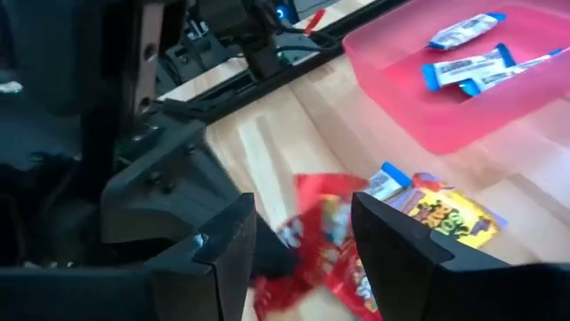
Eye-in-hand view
> Quick one: fingertip distance to the red packet near (347, 280) (cm)?
15.0 centimetres
